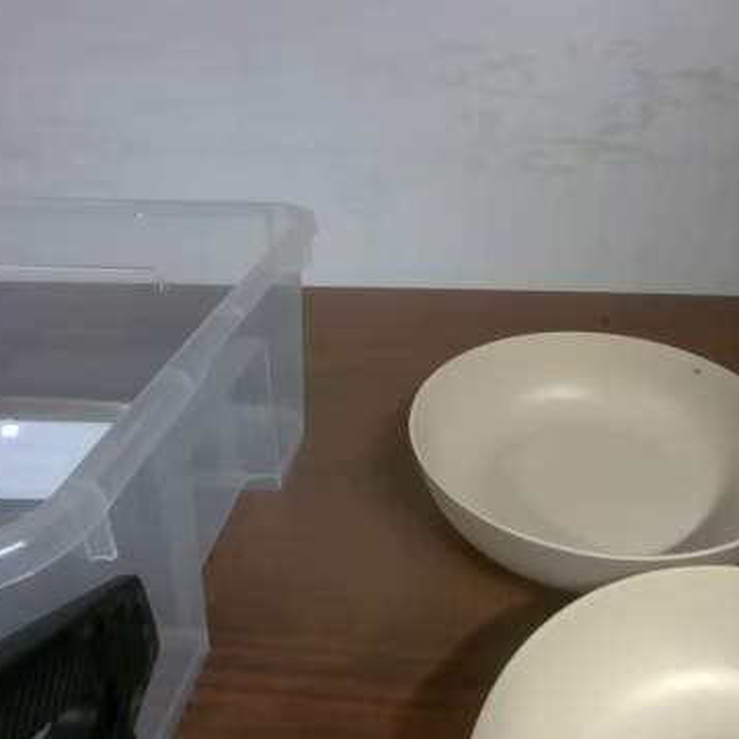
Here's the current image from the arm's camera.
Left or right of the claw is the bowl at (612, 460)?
right

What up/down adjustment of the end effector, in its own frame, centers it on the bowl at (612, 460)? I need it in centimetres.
down by 14.6 cm

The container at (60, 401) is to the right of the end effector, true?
nope

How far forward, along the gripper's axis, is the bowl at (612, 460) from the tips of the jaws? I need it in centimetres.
26.9 cm

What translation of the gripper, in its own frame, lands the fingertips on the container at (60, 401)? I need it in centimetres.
left by 27.4 cm; down by 13.1 cm; forward by 31.4 cm

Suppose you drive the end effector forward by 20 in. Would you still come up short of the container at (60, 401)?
nope

